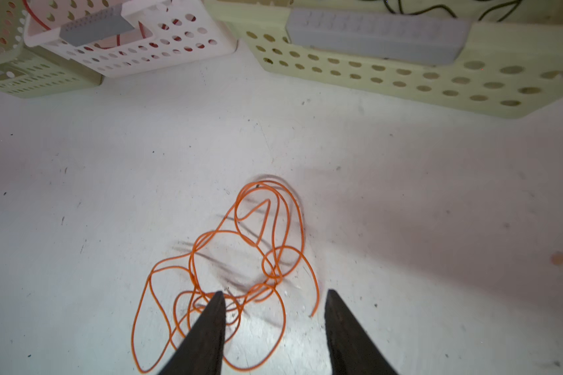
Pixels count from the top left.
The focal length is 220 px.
Going by the photo, to move the white basket @ (x=185, y=35) to where the pale green basket @ (x=520, y=64) is, would you go right or left?
[1] left
[2] right
=> 2
Which vertical direction in the image should the gripper move in to line up with the pale green basket @ (x=520, y=64)?
[1] up
[2] down
=> 1
After the gripper moves 11 cm in its pointing direction, are the fingertips short of the point level with the pale green basket @ (x=520, y=64)?
[1] Yes
[2] No
=> 2
To get the pale green basket @ (x=520, y=64) over to the white basket @ (x=185, y=35), would it have to move closer to the camera or farther from the camera?
[1] farther
[2] closer
=> 1
